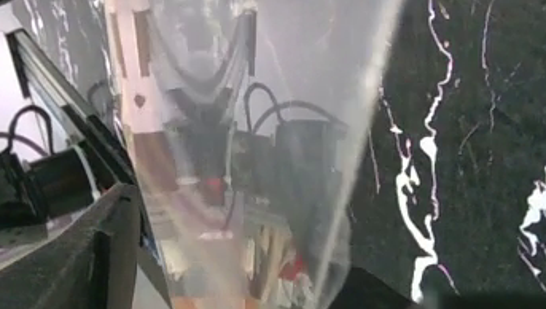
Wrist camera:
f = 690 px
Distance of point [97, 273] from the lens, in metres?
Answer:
0.096
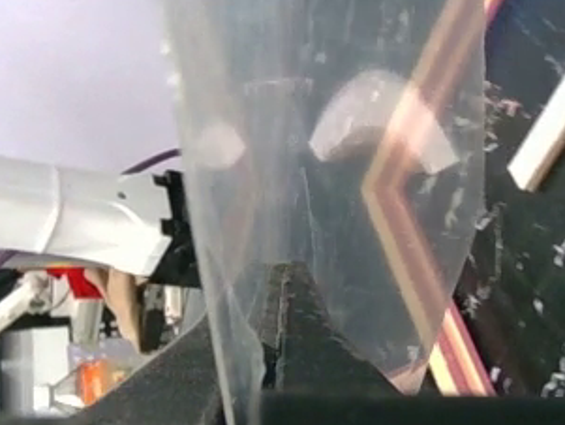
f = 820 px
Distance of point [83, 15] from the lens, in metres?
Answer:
0.844
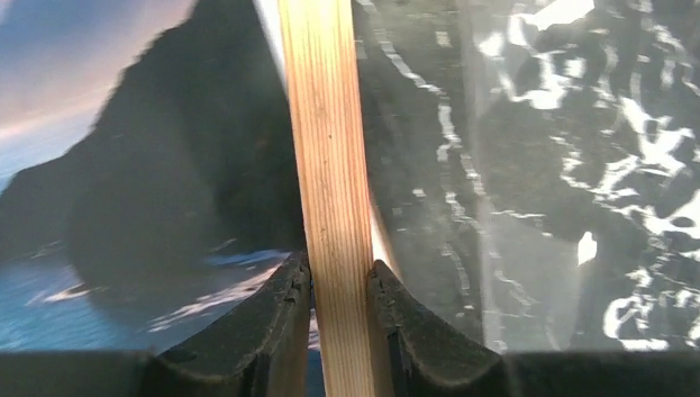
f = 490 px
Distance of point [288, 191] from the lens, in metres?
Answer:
0.209
